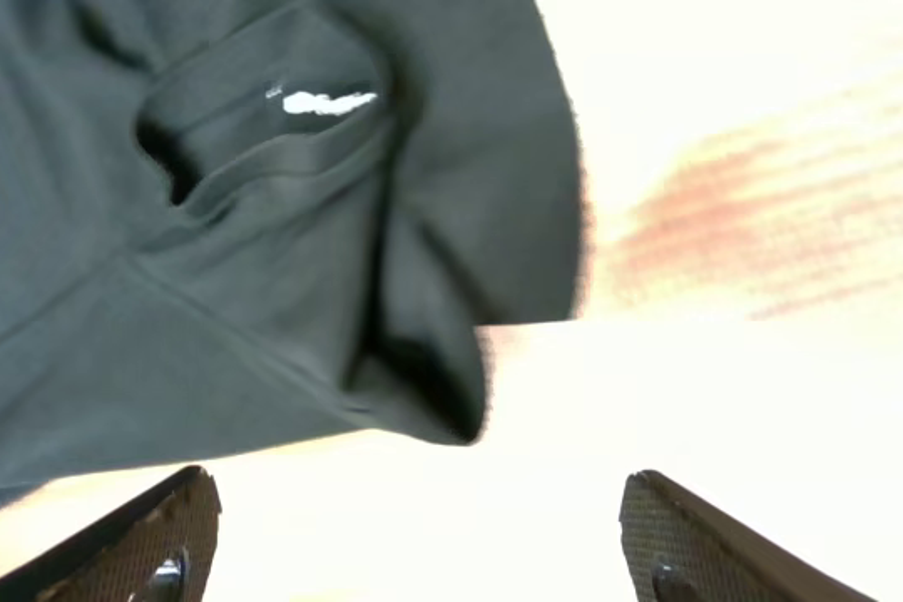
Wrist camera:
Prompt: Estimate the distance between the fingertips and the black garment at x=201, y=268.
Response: 18.0 cm.

